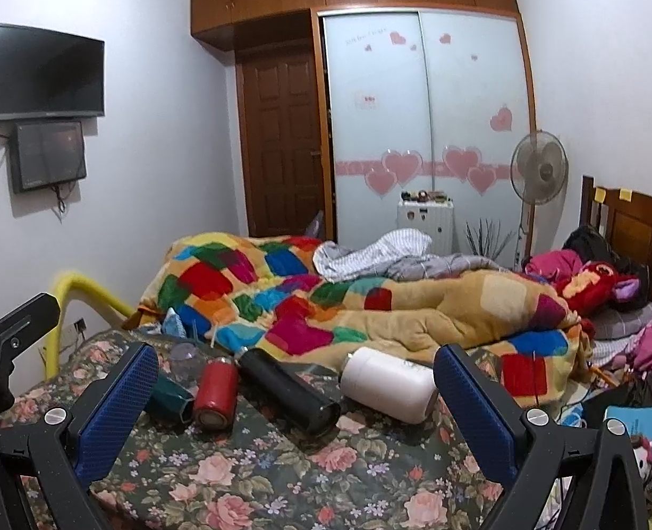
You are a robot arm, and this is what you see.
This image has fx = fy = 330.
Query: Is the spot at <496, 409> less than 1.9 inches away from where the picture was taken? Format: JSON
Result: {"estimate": false}
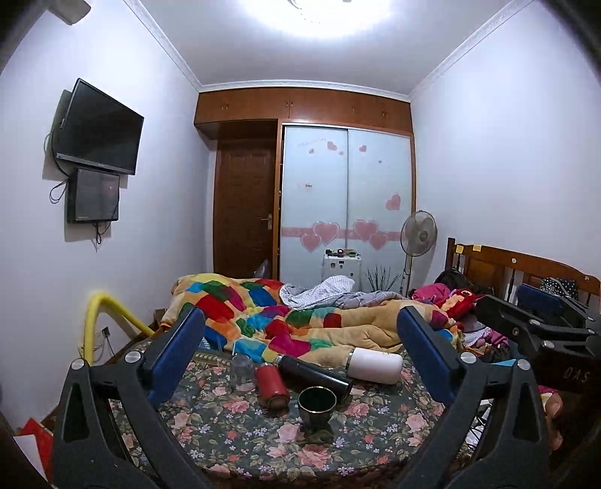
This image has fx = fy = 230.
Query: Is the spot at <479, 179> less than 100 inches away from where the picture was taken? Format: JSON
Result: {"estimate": true}
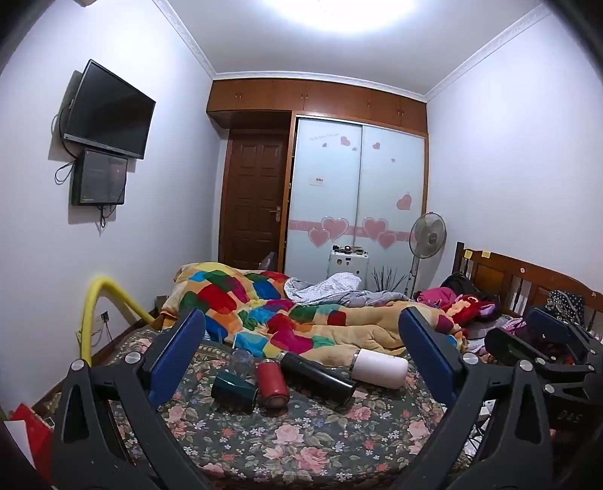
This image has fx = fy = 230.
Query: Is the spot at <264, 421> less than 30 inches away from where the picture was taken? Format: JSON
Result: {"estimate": true}
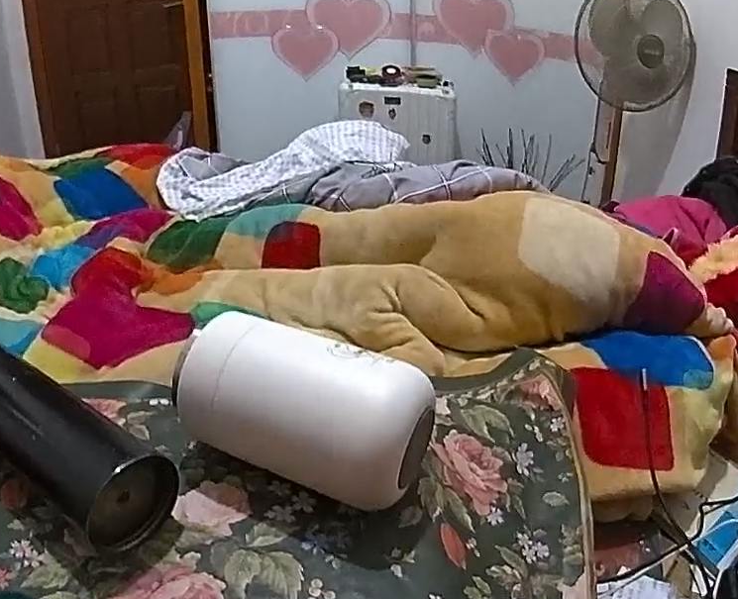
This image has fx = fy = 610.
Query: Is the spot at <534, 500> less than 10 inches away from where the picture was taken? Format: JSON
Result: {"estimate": false}
